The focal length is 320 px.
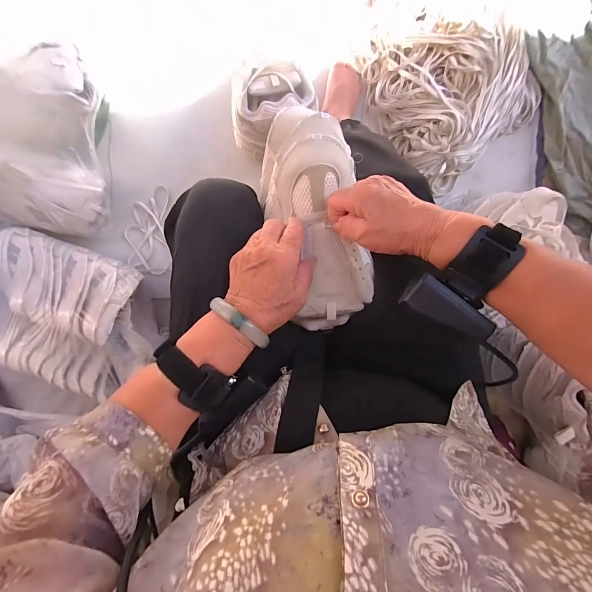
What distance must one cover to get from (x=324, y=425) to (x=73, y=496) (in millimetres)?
184

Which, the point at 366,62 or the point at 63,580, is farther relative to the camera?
the point at 366,62

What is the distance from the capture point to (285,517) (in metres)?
0.18

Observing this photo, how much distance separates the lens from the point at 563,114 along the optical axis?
71.0 cm

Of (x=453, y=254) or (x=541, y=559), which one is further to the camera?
(x=453, y=254)

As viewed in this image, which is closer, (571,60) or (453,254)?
(453,254)

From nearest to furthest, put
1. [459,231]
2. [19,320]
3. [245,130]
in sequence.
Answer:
[459,231] < [245,130] < [19,320]

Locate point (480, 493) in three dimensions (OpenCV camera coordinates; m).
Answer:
(0.111, 0.118, 0.195)

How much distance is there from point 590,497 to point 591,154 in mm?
847

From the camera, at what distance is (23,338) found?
58.8 cm

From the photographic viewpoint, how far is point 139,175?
727mm

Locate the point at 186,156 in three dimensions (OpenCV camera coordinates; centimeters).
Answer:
(-25.3, -32.3, 72.3)

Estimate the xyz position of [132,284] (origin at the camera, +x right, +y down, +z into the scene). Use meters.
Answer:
(-0.329, -0.023, 0.636)

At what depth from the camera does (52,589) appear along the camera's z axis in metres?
0.18

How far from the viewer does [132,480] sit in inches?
8.63

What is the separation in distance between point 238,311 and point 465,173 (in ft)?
2.29

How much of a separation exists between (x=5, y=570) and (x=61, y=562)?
33mm

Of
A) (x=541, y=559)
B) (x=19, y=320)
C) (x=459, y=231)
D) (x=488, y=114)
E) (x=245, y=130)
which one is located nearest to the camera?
(x=541, y=559)

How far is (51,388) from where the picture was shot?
66.6 centimetres

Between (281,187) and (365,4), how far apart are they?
638 millimetres

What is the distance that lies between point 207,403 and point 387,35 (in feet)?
2.71

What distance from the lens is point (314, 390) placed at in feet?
1.01

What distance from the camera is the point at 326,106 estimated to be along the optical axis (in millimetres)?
663
